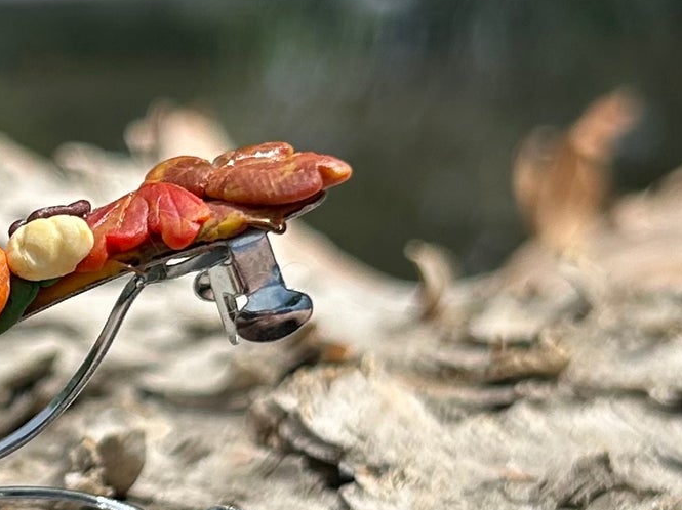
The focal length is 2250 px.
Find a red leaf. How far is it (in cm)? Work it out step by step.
Position in the image: (145, 222)
Edge pixels: (77, 267), (203, 201)
Span in pixels = sqrt((203 - 77)^2 + (267 - 201)^2) = 142 px
Physical span ≈ 1.2 cm
Depth = focal length * physical span / span in pixels = 2250 * 1.2 / 142 = 19.0 cm
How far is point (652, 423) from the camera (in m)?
0.248
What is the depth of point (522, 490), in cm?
23.4
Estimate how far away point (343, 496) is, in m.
0.233
